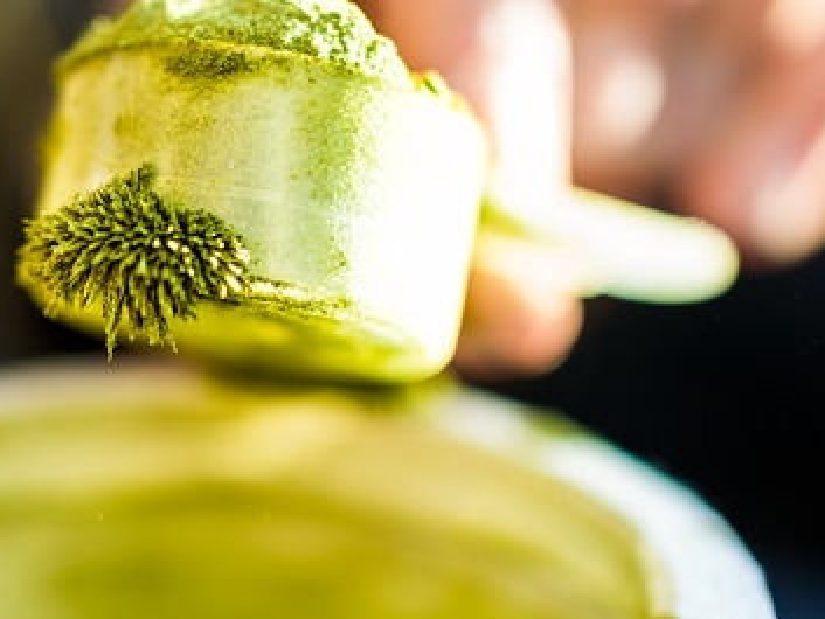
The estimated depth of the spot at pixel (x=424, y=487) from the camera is 17.9 cm.
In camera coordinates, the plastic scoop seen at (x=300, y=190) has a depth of 12.6 cm.
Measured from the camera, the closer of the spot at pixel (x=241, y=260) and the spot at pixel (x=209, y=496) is the spot at pixel (x=241, y=260).
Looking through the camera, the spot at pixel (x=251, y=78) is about 12.4 cm away.
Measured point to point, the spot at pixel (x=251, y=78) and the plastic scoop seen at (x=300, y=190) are 1.0 cm apart.
